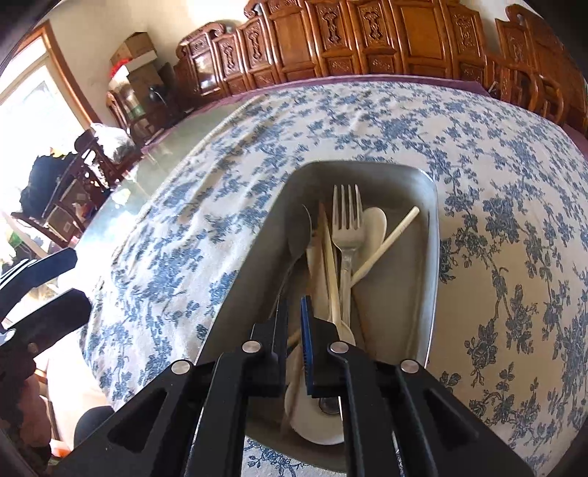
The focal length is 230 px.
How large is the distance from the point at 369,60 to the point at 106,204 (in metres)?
1.31

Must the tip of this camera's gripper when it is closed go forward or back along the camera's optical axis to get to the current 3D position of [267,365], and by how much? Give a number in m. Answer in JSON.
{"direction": "back", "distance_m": 0.057}

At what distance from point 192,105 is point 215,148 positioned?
5.010 feet

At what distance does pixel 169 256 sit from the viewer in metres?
0.26

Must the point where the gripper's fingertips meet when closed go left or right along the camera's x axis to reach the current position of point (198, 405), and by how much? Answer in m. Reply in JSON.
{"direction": "left", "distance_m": 0.033}

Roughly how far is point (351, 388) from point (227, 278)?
0.18m

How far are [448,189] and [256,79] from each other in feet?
4.67

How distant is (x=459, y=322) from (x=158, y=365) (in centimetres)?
27.2

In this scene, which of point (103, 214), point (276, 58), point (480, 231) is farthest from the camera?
point (276, 58)

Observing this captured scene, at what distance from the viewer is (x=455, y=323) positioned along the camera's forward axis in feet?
0.43

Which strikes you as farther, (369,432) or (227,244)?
(227,244)

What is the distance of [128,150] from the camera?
127.2 centimetres

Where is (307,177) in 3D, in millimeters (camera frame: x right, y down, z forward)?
(13, -63, 197)

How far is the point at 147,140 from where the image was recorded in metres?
1.26

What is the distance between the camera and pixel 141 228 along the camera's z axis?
0.33m

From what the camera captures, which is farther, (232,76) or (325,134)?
(232,76)

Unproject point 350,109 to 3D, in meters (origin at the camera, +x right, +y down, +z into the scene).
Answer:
(0.110, -0.263, 0.364)

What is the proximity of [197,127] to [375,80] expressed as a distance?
779mm

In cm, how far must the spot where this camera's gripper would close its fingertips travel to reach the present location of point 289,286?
5.8

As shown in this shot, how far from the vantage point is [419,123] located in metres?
0.29

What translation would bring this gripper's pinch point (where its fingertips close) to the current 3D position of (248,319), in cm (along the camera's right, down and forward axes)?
(-3.2, 1.5, 2.4)

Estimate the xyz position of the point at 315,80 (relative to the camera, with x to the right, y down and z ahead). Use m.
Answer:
(0.121, -0.883, 0.949)

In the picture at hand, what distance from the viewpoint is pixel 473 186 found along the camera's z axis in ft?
0.62

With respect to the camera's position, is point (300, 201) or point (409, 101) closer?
point (300, 201)

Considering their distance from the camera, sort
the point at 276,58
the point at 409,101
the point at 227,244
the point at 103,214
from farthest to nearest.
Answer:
the point at 276,58 → the point at 103,214 → the point at 409,101 → the point at 227,244

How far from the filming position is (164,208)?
0.34 meters

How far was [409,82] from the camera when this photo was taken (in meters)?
0.69
